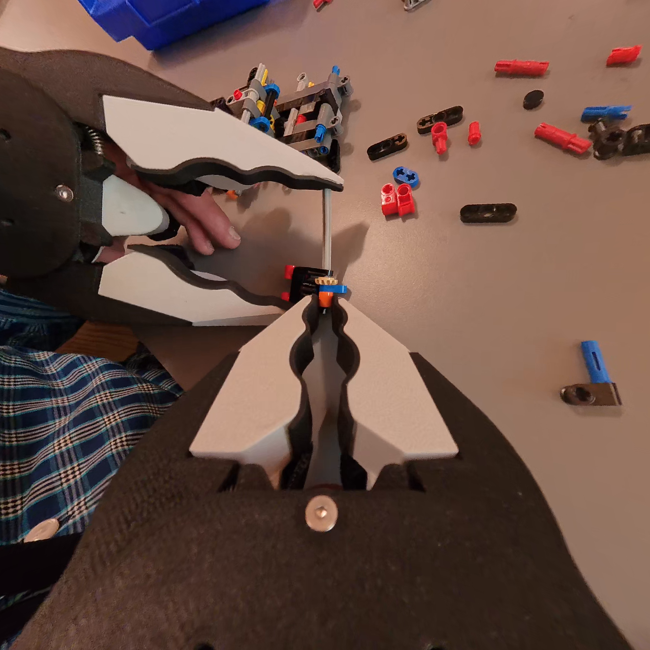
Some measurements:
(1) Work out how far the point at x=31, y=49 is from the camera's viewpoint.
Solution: 59.3 cm.
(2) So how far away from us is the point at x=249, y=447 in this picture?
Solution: 6.4 cm.
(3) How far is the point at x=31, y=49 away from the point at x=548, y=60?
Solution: 99.4 cm.
